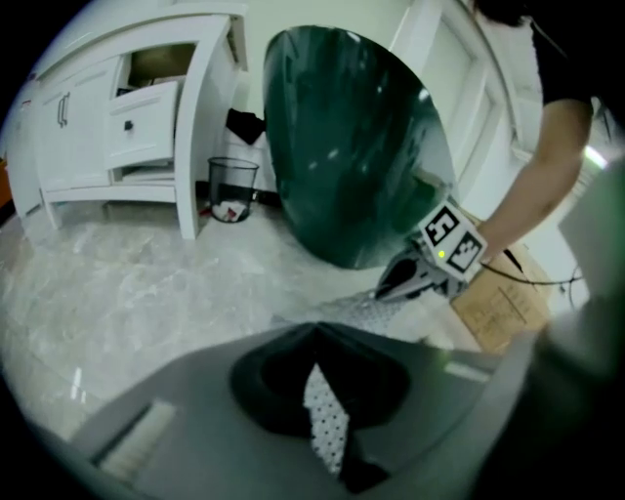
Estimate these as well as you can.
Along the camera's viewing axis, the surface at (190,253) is 42.9 centimetres out.
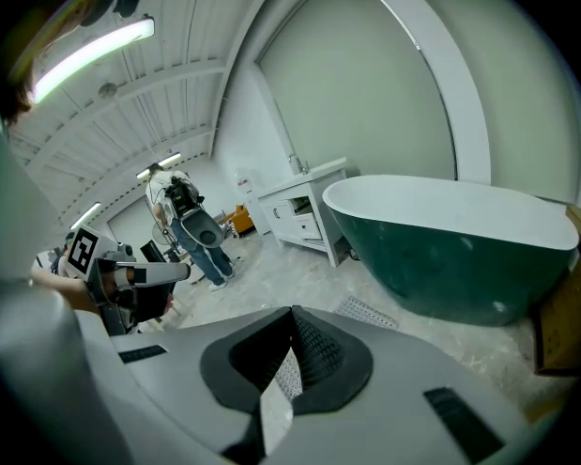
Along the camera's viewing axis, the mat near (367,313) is 70.0 centimetres out.
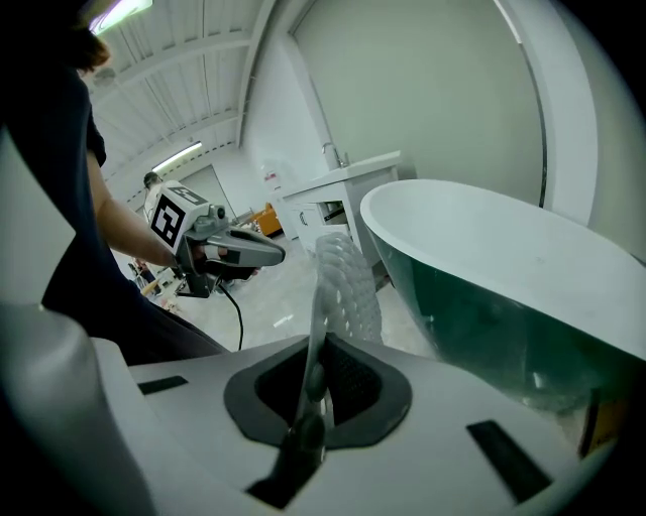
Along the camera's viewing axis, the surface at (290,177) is 215.0 centimetres out.
